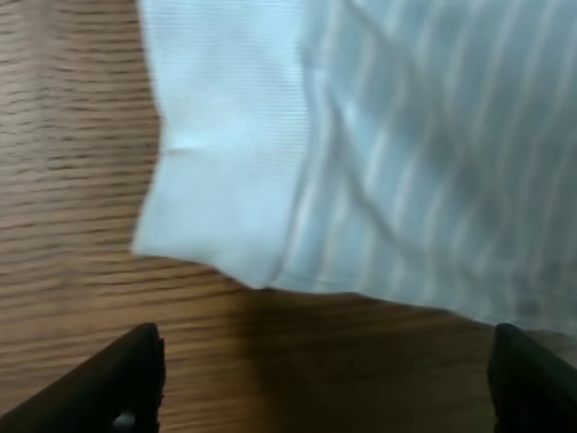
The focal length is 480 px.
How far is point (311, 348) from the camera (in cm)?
13.2
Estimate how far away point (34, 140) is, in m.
0.11
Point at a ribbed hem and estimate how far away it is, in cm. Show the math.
Pixel: (220, 18)
Endpoints: (163, 125), (308, 129)
Apparent size = sqrt((308 - 163)^2 + (129 - 125)^2) = 145 px
Real size: about 3.3 cm
Depth = focal length * real size / apparent size = 480 * 3.3 / 145 = 10.9 cm
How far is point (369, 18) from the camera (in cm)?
11.8
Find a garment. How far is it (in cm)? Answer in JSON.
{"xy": [498, 154], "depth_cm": 13.3}
